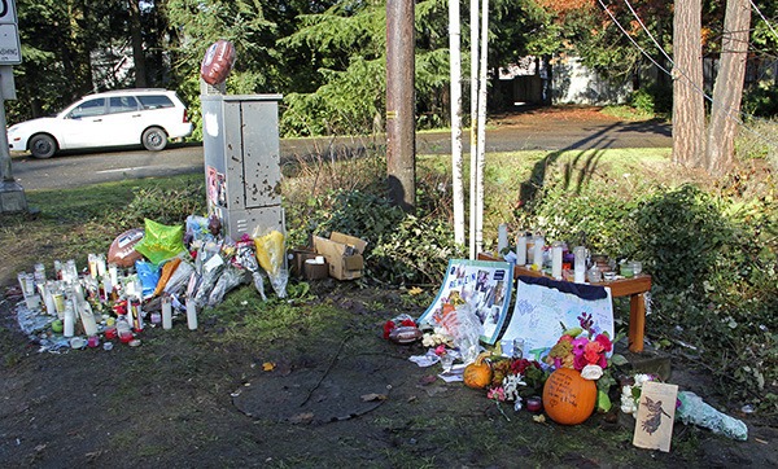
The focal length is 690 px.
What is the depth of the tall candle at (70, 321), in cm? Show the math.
Edges: (69, 300), (69, 337)
Physical size ≈ 27.9 cm
Apparent size = 337 - 300 = 37 px
Depth = focal length * physical size / apparent size = 690 * 27.9 / 37 = 520.3 cm
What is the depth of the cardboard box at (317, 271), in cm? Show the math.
Edges: (303, 269), (328, 269)
Physical size ≈ 24.2 cm
Apparent size = 328 - 303 = 25 px
Depth = focal length * physical size / apparent size = 690 * 24.2 / 25 = 667.9 cm
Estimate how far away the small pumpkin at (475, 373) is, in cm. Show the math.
Edges: (481, 353), (481, 389)
Physical size ≈ 23.0 cm
Apparent size = 389 - 353 = 36 px
Depth = focal length * physical size / apparent size = 690 * 23.0 / 36 = 440.8 cm
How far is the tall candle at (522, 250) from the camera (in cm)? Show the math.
Edges: (521, 234), (521, 266)
Physical size ≈ 24.9 cm
Apparent size = 266 - 234 = 32 px
Depth = focal length * physical size / apparent size = 690 * 24.9 / 32 = 536.9 cm
